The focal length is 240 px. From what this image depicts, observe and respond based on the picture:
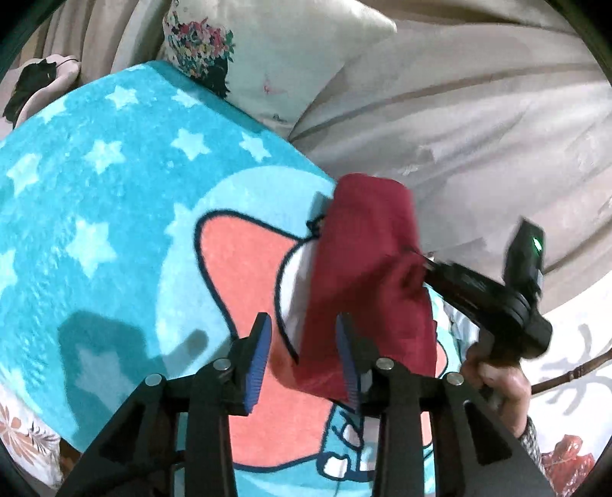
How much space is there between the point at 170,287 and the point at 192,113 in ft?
0.849

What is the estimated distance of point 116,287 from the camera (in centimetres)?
15.1

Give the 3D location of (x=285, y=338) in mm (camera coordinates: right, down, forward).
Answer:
(-21, 85, 237)

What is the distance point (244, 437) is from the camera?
16.4 cm

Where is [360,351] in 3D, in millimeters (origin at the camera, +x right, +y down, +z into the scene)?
(22, 37, 85)

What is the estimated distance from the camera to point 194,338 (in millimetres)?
181

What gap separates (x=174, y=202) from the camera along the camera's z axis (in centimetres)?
21.4

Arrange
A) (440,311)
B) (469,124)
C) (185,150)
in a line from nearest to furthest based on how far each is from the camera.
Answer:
(185,150), (469,124), (440,311)

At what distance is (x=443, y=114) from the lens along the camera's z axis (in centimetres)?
29.3

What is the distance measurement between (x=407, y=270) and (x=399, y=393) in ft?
0.536

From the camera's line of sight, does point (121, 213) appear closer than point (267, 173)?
Yes

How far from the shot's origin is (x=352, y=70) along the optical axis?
0.283m

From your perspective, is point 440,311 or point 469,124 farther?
point 440,311

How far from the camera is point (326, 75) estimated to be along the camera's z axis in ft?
0.817

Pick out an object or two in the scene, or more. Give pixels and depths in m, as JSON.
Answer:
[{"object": "floral pillow", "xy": [268, 57], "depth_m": 0.223}]

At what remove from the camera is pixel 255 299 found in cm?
23.4

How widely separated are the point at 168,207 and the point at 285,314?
0.550ft

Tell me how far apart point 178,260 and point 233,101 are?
0.930 feet
